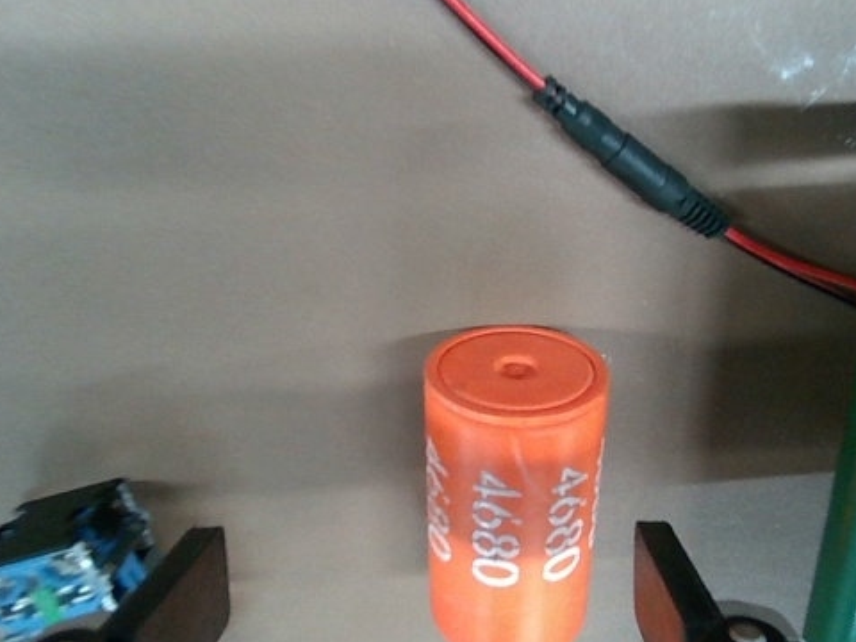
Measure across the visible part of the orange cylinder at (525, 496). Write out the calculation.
Actual size ≈ 4.3 cm
Edges: (427, 496), (596, 496)
Apparent size = 596 − 427 = 169 px
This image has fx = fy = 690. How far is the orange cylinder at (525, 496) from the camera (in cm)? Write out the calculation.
Depth = focal length × actual size / apparent size = 690 × 4.3 / 169 = 17.6 cm
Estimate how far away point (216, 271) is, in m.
0.18
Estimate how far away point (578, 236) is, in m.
0.18
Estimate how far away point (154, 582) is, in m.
0.12
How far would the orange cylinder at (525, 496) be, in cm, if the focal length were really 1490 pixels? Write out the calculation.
Depth = focal length × actual size / apparent size = 1490 × 4.3 / 169 = 37.9 cm
